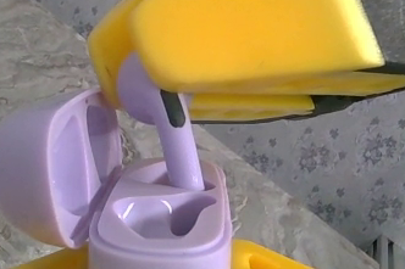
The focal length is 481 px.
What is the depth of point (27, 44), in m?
0.61
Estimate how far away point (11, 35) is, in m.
0.60
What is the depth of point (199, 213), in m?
0.08
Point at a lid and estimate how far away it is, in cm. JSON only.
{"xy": [48, 168], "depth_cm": 6.5}
